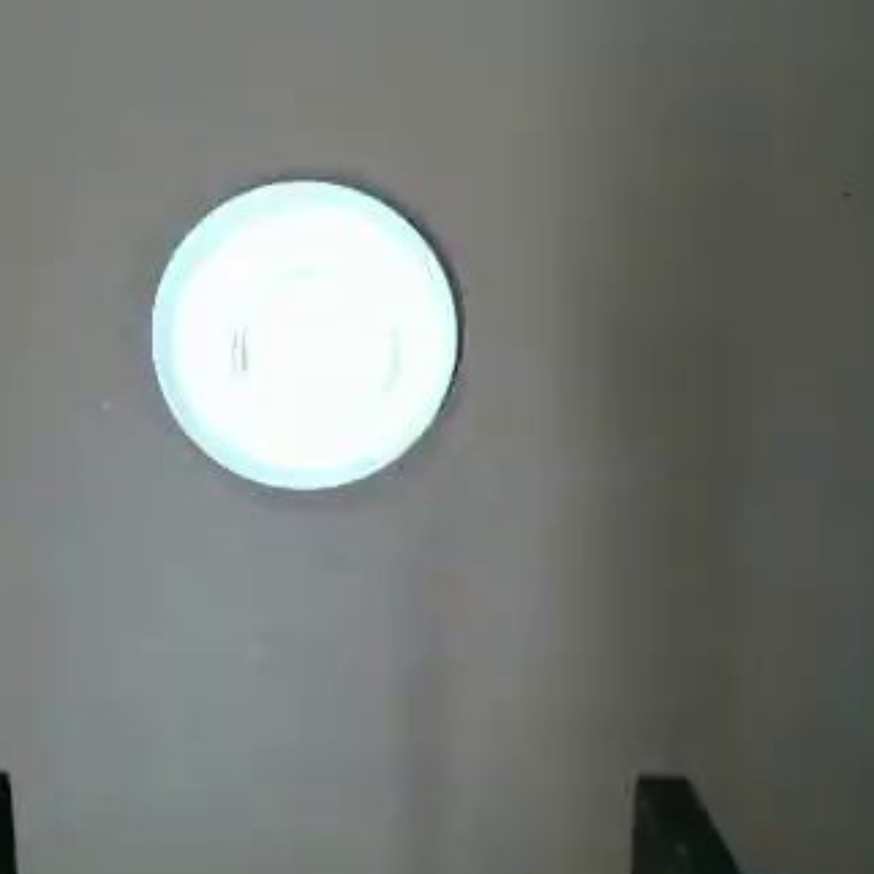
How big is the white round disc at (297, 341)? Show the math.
True size ≈ 18.6 cm
Edges: (197, 442), (413, 226)
Size in the image = sqrt((413 - 197)^2 + (442 - 226)^2) = 305 px
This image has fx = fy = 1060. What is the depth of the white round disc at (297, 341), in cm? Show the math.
Depth = focal length * true size / size in the image = 1060 * 18.6 / 305 = 64.6 cm
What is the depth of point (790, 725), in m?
0.667
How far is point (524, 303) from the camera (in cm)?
65.2
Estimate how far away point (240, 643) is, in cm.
67.7
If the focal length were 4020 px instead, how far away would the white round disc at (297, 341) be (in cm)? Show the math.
Depth = focal length * true size / size in the image = 4020 * 18.6 / 305 = 245.2 cm
